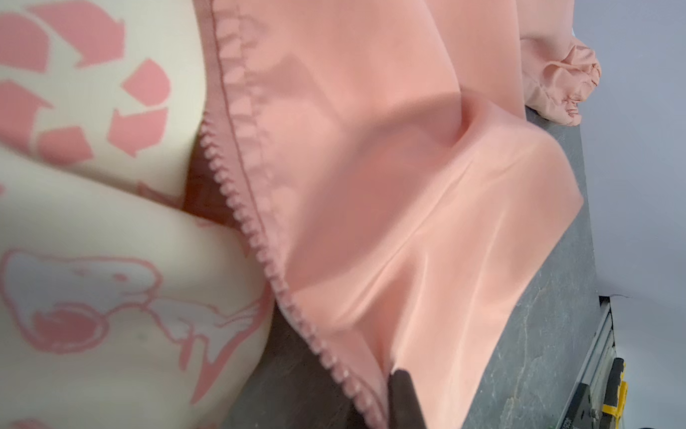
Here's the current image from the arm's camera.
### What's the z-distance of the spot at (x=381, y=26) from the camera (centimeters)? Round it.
~10 cm

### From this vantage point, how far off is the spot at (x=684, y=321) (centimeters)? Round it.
~48 cm

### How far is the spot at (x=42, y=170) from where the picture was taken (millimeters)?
~67 mm

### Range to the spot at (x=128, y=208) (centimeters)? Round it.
~8 cm

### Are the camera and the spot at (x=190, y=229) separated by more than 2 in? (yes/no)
yes

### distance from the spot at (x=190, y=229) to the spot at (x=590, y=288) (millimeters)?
~565 mm

